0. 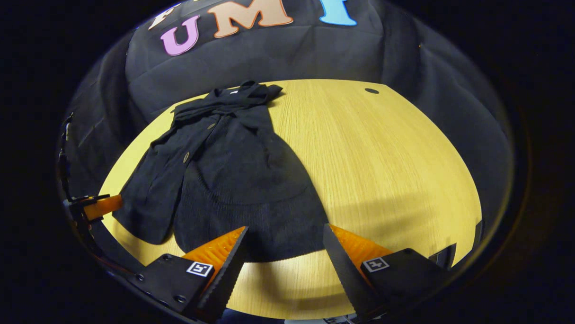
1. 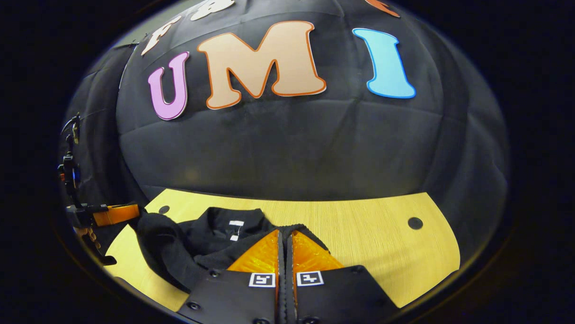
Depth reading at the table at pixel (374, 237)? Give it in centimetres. 26 cm.
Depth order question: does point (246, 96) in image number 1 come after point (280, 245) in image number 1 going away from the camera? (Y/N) Y.
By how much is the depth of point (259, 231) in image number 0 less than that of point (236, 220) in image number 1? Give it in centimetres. 21 cm.
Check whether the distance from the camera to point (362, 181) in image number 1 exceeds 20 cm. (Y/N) Y.
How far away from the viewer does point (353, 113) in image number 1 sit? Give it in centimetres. 37 cm.
